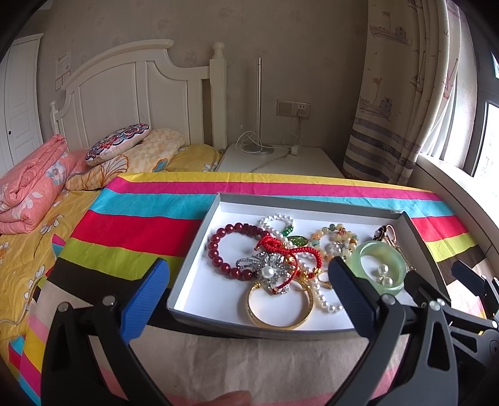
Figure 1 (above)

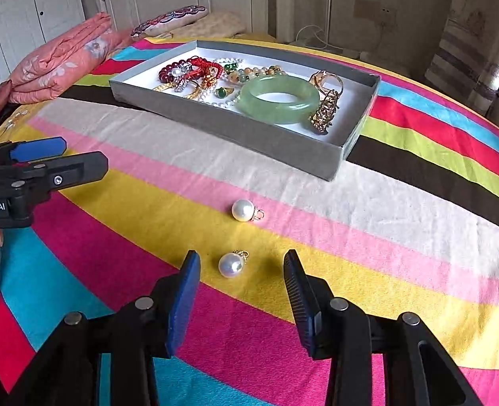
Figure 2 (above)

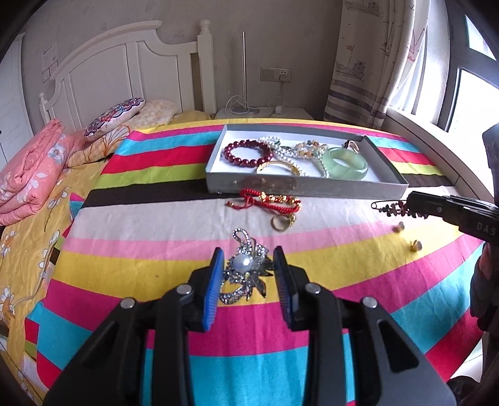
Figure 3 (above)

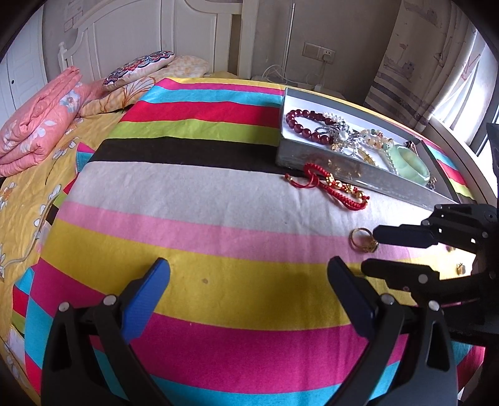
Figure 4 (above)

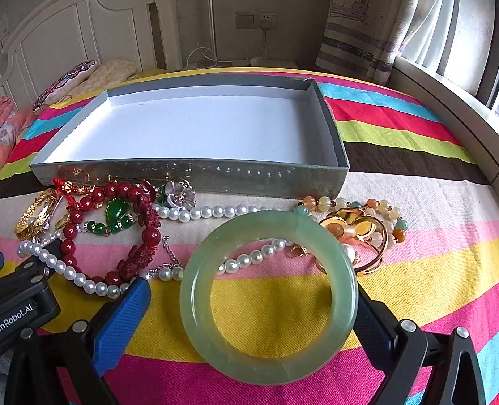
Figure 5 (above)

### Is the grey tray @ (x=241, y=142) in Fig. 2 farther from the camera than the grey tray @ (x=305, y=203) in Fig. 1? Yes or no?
no

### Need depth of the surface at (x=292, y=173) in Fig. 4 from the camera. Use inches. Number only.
7.0

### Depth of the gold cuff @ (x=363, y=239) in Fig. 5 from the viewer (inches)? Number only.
4.9

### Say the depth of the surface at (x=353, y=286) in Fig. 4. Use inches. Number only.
3.0

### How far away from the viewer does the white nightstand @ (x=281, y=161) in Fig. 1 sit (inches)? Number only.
31.4

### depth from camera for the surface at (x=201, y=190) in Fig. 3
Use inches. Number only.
9.7

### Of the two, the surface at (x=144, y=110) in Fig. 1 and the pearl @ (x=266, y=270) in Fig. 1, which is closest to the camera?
pearl @ (x=266, y=270) in Fig. 1

